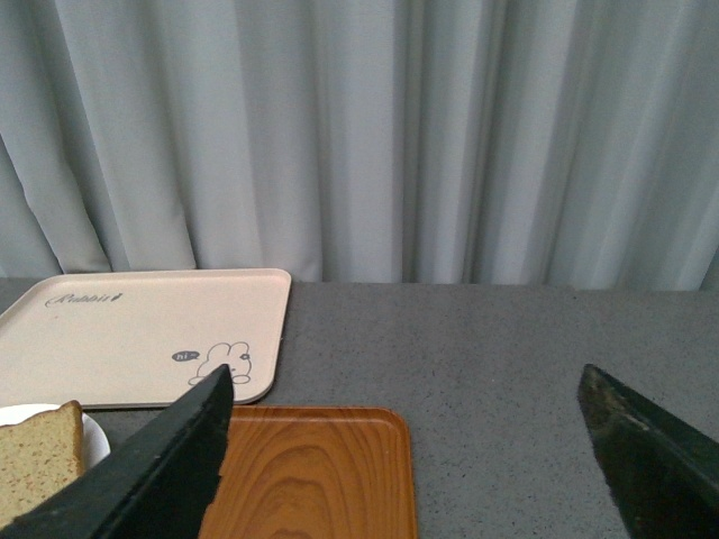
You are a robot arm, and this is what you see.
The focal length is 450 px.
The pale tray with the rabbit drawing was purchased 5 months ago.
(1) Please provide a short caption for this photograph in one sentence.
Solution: Two trays and a plate of food rest on a dark grey surface in front of pale grey curtains.
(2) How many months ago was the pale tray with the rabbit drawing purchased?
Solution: 5 months ago
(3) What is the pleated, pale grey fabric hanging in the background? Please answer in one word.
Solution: Curtain
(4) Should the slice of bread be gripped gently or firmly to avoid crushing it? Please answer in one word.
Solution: Gently
(5) How far back from point (436, 499) is point (633, 156) along the optical axis? Use centimeters. A rough figure will do. Tell me briefly.
Solution: Depth-wise, point (633, 156) exceeds point (436, 499) by 20 centimeters.
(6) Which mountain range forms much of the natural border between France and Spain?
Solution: The Pyrenees form much of the natural border between France and Spain.
